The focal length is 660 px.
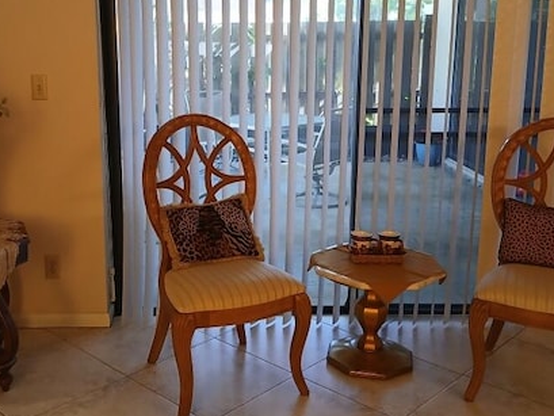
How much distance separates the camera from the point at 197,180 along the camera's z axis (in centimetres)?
306

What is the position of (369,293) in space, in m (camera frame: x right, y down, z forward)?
(0.37, 0.34, 2.69)

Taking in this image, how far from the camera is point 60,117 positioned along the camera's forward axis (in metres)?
2.91

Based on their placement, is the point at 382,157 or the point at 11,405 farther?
the point at 382,157

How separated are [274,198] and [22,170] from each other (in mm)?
1156

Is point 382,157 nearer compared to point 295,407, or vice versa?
point 295,407

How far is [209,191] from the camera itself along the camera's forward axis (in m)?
2.87

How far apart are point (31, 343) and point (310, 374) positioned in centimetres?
126

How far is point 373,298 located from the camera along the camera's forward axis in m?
2.76

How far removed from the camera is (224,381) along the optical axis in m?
2.69

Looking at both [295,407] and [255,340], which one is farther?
[255,340]

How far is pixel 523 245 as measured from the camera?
8.99ft

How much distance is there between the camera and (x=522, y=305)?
2.43 m

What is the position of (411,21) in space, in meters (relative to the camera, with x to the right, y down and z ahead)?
(0.60, -0.83, 2.92)

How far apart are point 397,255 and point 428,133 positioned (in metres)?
0.65

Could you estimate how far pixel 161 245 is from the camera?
2.66 metres

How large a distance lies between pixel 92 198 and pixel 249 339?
3.18 feet

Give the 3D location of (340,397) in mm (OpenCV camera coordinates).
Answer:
(242, 722, 2596)

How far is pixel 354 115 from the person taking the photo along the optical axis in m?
3.05

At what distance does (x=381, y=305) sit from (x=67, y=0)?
187 cm

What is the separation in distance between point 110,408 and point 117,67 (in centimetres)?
147
